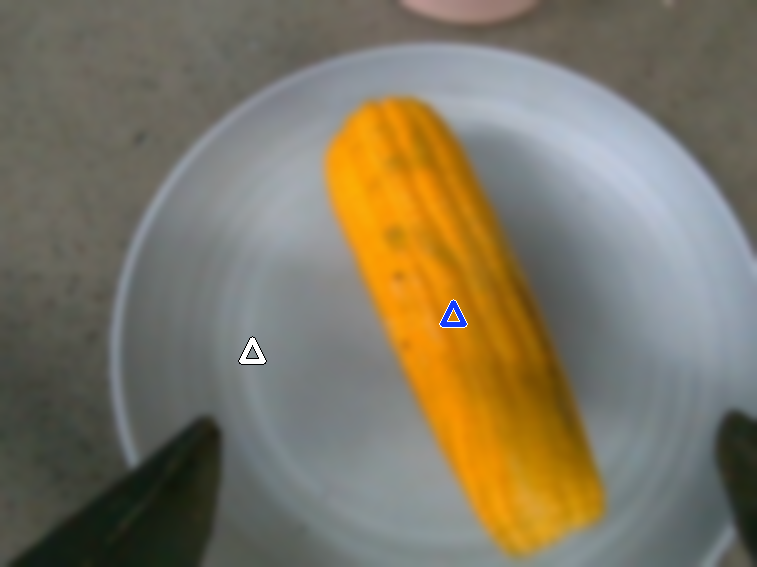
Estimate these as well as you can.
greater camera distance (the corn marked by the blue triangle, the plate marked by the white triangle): The plate
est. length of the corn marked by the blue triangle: 15 centimeters
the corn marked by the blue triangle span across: 5 centimeters
